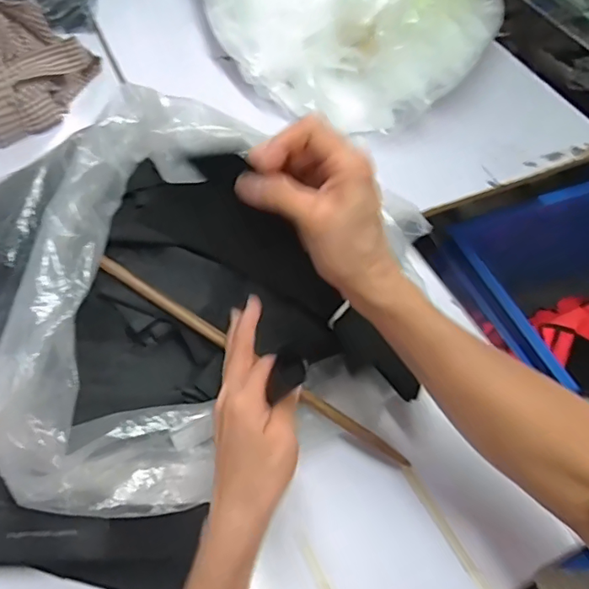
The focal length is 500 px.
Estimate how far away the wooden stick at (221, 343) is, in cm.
45.6
